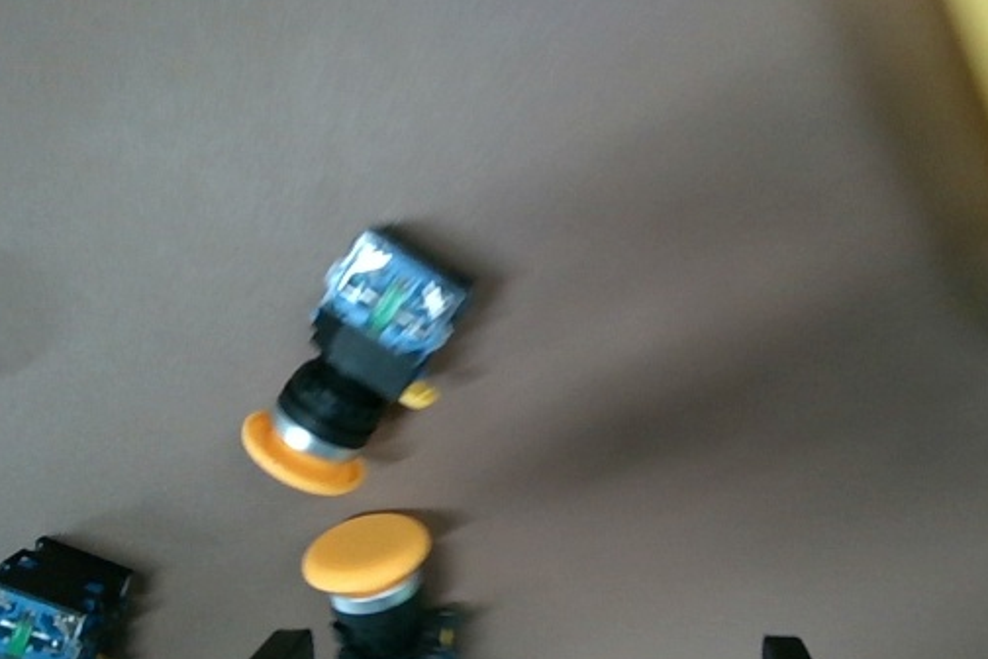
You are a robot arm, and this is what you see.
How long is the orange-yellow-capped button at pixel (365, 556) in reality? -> 0.039 meters
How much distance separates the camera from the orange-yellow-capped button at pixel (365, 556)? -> 0.241 meters
